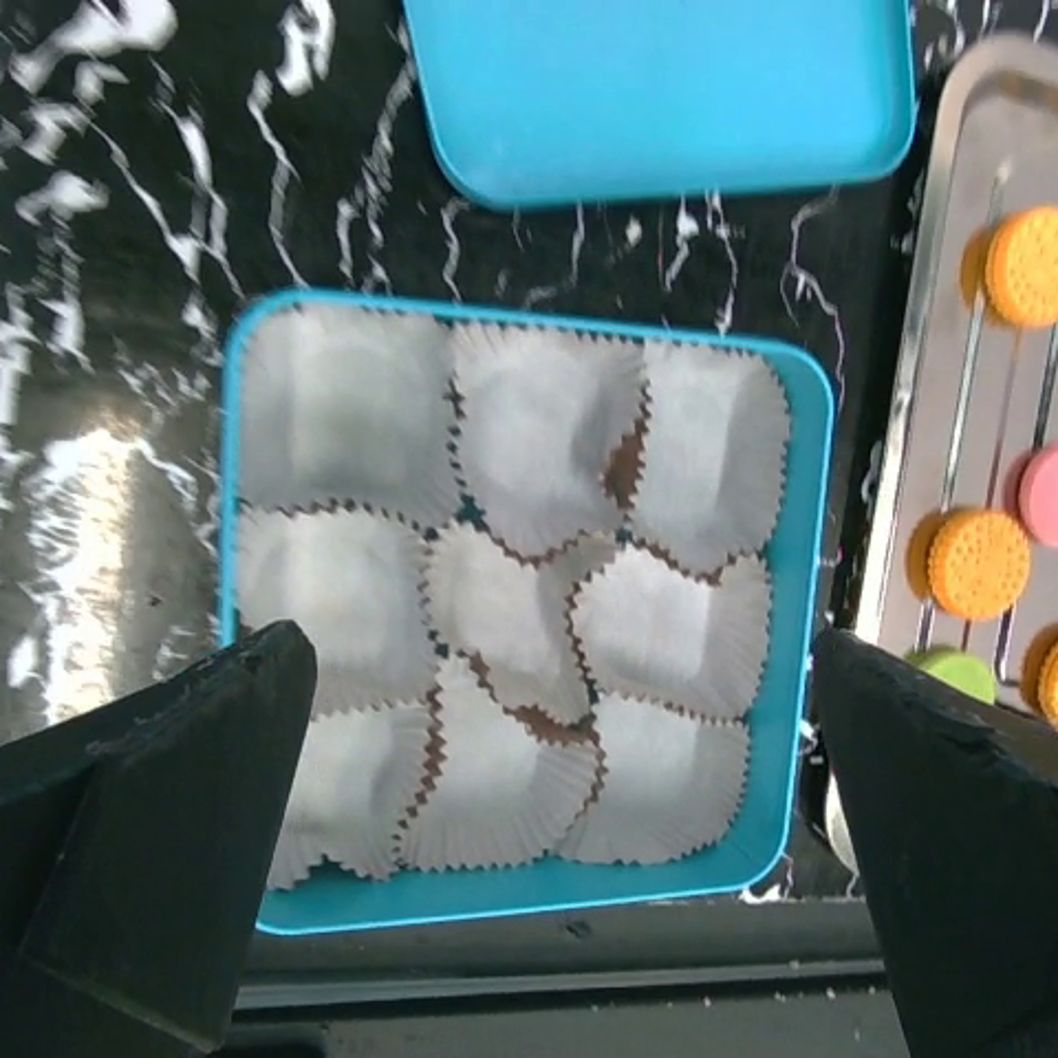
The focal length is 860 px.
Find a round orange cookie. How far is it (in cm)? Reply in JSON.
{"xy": [979, 552], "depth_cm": 35.7}
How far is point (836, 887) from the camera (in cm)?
37.5
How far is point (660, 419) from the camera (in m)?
0.290
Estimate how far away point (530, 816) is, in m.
0.296
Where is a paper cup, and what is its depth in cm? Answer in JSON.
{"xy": [666, 803], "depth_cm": 31.2}
